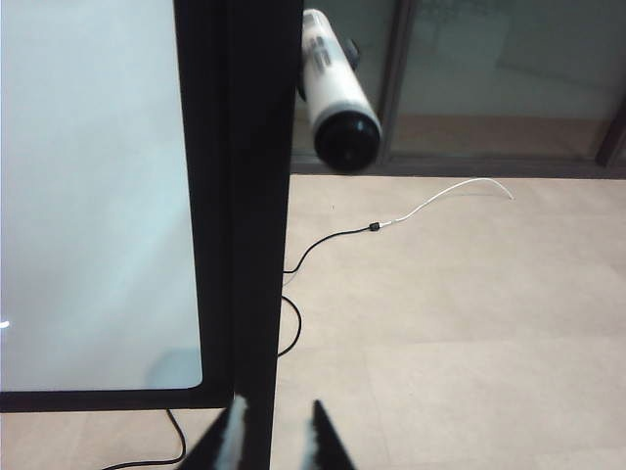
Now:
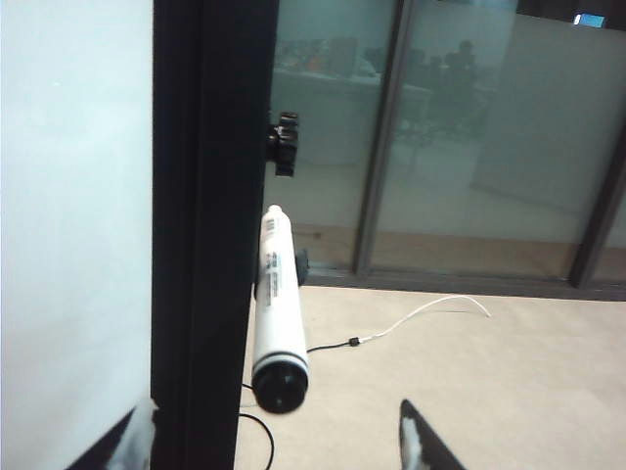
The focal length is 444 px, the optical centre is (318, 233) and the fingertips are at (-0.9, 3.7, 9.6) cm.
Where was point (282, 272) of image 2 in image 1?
[330, 51]
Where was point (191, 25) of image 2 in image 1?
out of view
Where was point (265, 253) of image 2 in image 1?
[308, 38]
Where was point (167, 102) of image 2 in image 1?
out of view
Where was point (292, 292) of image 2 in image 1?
[345, 66]
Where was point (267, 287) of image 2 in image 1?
[316, 63]
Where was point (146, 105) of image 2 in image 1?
out of view
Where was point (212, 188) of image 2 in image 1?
out of view
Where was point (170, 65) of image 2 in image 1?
out of view
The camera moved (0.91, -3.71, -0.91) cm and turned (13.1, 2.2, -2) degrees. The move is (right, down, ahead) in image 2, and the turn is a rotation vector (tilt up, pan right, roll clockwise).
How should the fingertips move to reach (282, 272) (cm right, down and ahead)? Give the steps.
In image 1: (330, 51)
Lens distortion: small
Corrected for the turn = (330, 51) rotated by (-13.1, -2.2, 2) degrees = (317, 161)
Disparity in y = 161 - 272 = -111 px
Pixels from centre = 161 - 233 = -72 px
Depth = (focal length * move down - pixels from centre * move ahead) / disparity = (444 * (-3.71) - (-72) * (-0.91)) / (-111) = (-1647.24 - 65.52) / (-111) = -1712.76 / (-111) = 15.4 cm
Right of the camera = (x - centre x) * depth / focal length = (282 - 318) * 15.4 / 444 = -1.2 cm
Down from the camera = (y - centre y) * depth / focal length = (272 - 233) * 15.4 / 444 = 1.4 cm
From the fingertips = (right, down, depth) - fingertips = (-1.2, 1.4, 15.4) - (-0.9, 3.7, 9.6) = (-0.3, -2.3, 5.8) cm
Is that point where the fingertips would close? no
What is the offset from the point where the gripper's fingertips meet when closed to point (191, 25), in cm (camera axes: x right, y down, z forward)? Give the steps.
In image 1: out of view, so can't triangulate
Depth by eye ≈ 12.5 cm
Right of the camera = (x - centre x) * depth / focal length = (191 - 318) * 12.5 / 444 = -3.6 cm
Down from the camera = (y - centre y) * depth / focal length = (25 - 233) * 12.5 / 444 = -5.9 cm
From the fingertips = (right, down, depth) - fingertips = (-3.6, -5.9, 12.5) - (-0.9, 3.7, 9.6) = (-2.7, -9.6, 2.9) cm
Is that point where the fingertips would close? no
